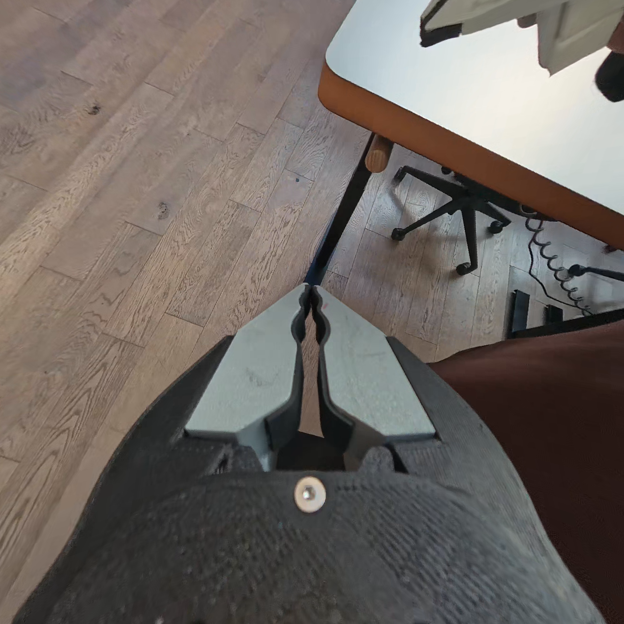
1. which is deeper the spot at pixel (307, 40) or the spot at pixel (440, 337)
spot at pixel (307, 40)
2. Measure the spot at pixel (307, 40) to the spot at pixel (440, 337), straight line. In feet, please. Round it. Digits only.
6
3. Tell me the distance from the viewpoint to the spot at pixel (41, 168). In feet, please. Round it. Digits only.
4
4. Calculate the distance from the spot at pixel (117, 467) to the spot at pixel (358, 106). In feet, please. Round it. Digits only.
1
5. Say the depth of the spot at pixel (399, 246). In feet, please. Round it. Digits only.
4
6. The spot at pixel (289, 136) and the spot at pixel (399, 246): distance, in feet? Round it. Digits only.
3
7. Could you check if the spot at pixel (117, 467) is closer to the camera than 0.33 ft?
Yes.
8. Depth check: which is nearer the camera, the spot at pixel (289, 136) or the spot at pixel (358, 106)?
spot at pixel (358, 106)
